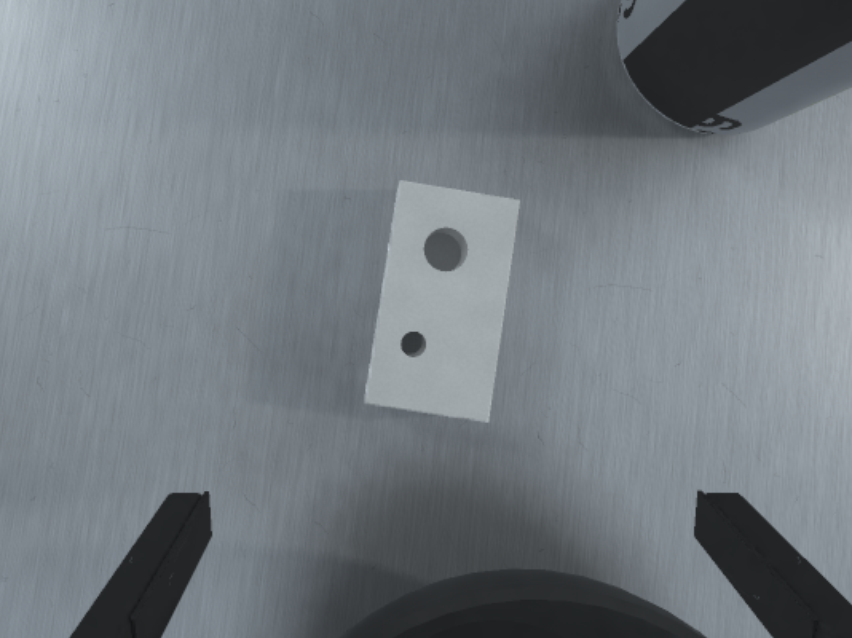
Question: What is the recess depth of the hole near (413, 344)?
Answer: ~1.2 cm

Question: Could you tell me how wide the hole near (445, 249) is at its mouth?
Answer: ~1.3 cm

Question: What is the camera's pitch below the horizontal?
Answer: ~84°

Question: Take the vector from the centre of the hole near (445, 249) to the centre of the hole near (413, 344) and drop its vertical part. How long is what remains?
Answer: ~2.8 cm

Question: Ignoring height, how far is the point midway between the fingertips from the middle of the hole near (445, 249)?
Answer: ~5.9 cm

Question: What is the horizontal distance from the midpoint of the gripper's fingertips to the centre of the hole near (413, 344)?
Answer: ~3.2 cm

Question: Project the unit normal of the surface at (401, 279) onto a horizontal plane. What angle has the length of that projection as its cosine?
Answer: ~90°

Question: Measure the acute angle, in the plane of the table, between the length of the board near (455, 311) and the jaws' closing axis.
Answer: ~81°

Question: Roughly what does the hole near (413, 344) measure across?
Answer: ~0.7 cm

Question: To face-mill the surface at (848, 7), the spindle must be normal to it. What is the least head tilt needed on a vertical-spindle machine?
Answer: ~90°

